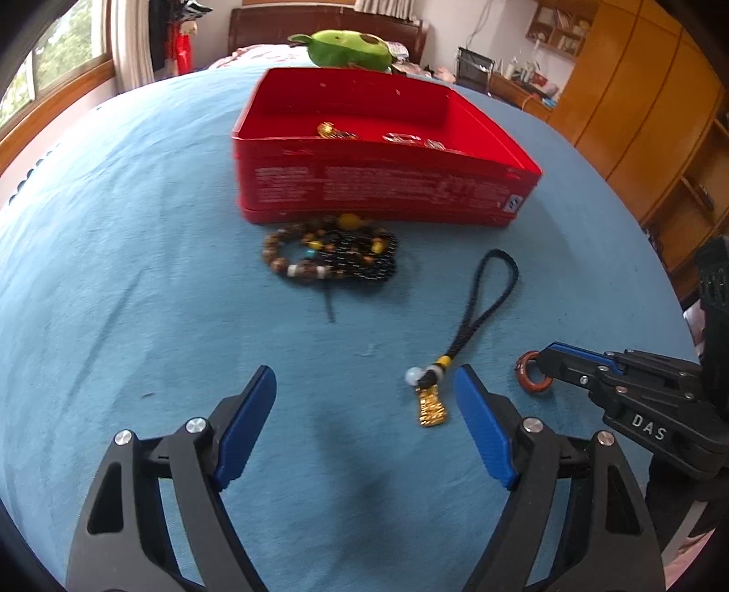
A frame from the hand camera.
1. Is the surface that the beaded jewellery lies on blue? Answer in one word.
Yes
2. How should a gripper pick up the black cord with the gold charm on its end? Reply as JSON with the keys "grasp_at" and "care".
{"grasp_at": "the braided black cord", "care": "close gently and lift slowly so the beads and charm are not pulled or crushed"}
3. how far apart the gold charm located at column 430, row 405 and pixel column 589, row 290
(in centimeters)
23.2
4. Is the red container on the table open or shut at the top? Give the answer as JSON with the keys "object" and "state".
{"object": "red container", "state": "open"}
